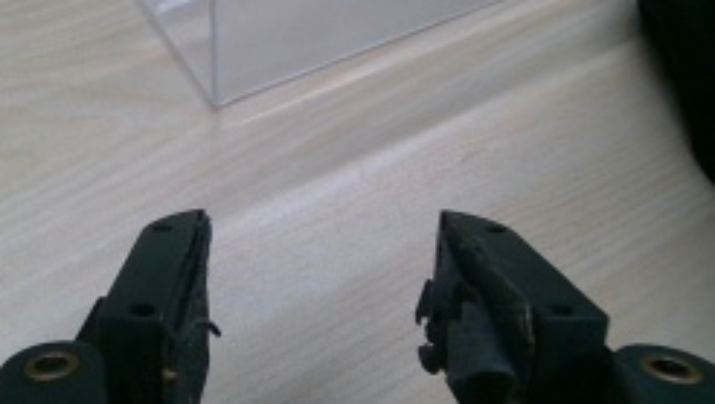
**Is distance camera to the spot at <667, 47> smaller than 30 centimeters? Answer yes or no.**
yes

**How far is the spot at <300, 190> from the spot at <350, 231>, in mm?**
18 millimeters

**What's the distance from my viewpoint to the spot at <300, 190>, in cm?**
17.3 centimeters

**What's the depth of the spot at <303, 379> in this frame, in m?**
0.144 meters

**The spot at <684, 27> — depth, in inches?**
8.3 inches

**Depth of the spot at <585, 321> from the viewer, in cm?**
7.7 centimeters

